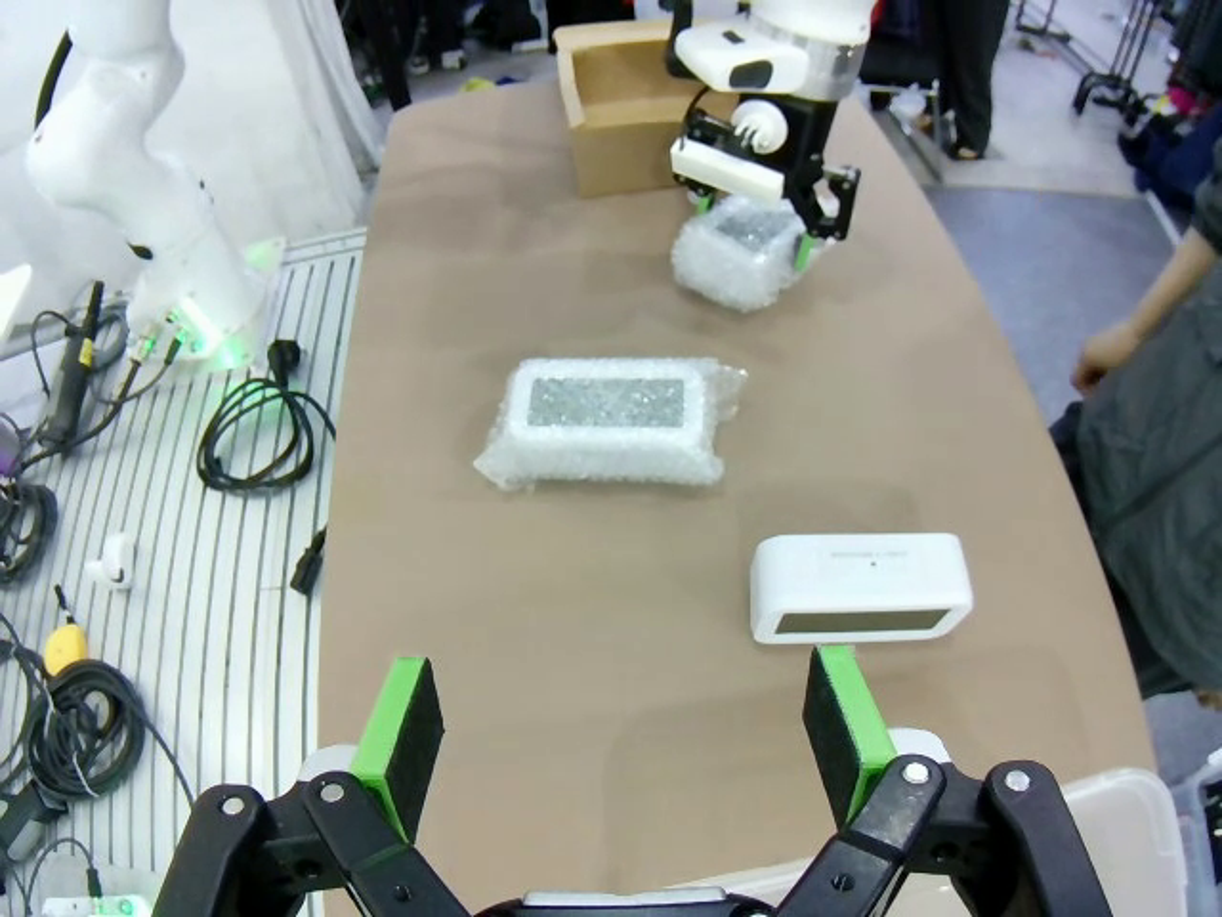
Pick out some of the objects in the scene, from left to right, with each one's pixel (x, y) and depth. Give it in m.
- black coiled cable: [27, 512]; 0.682 m
- black coiled cable: [84, 734]; 0.530 m
- black coiled cable: [294, 461]; 0.704 m
- cardboard box: [625, 111]; 0.755 m
- white digital clock: [867, 587]; 0.387 m
- white plastic bin: [1127, 822]; 0.285 m

